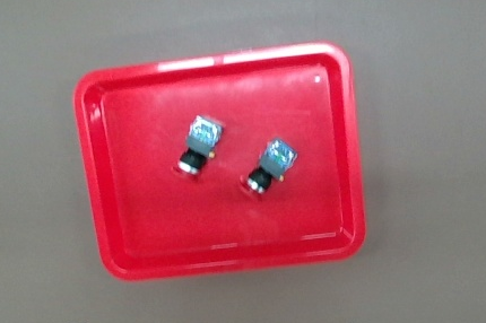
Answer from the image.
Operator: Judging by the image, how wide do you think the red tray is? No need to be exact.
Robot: 13 inches
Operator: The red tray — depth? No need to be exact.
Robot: 22 inches
